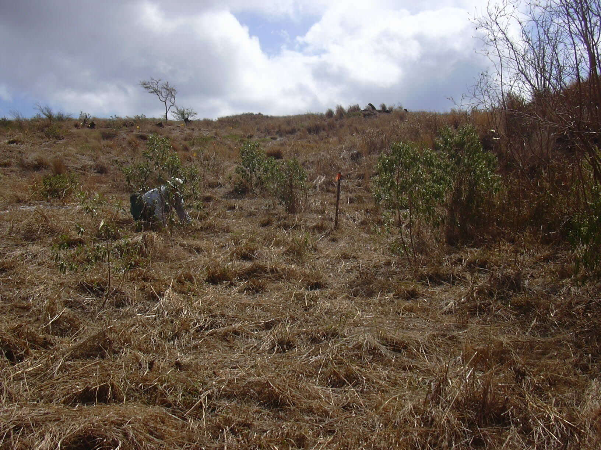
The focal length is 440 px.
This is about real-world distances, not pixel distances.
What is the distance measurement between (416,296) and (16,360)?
10.1ft

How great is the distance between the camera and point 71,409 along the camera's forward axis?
234 cm

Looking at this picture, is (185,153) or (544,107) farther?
(185,153)

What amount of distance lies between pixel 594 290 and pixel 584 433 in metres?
1.73

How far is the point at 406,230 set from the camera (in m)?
5.86

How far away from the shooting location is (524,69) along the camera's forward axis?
4.48 meters

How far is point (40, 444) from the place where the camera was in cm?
207

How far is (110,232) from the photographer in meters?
4.05

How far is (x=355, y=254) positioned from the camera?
5.09 meters

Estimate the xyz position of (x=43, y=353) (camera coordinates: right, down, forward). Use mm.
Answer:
(-1691, 850, 2904)

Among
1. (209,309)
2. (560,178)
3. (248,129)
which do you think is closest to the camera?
(209,309)

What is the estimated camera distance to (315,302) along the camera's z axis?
3.81 m

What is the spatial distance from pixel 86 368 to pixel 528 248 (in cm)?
404

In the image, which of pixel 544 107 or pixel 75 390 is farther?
pixel 544 107

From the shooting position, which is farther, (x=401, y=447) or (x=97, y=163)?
(x=97, y=163)

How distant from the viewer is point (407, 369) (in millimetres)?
2783

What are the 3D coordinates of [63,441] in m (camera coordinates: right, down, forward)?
(-1.13, 1.04, 2.11)

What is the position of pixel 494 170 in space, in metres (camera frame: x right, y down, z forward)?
(2.39, -0.68, 5.44)

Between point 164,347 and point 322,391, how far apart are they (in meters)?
1.16

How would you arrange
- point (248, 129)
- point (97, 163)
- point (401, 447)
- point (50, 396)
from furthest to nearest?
point (248, 129) > point (97, 163) > point (50, 396) > point (401, 447)

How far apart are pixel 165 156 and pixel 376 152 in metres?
6.54

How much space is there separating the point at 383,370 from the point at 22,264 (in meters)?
3.57

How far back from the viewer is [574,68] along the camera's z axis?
4.02 meters
